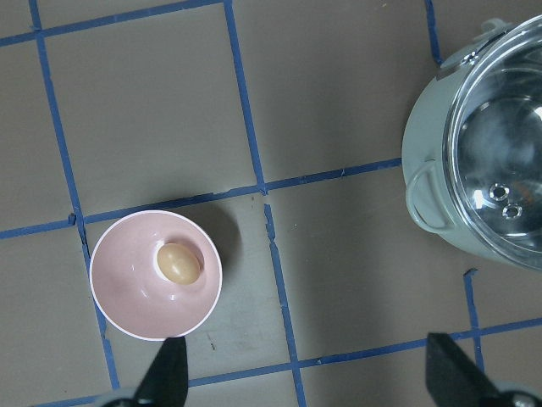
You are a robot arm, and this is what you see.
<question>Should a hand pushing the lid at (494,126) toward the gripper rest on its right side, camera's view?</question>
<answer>yes</answer>
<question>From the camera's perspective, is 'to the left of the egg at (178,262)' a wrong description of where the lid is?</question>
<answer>yes</answer>
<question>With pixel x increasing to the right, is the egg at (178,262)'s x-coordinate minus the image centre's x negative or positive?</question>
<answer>negative</answer>
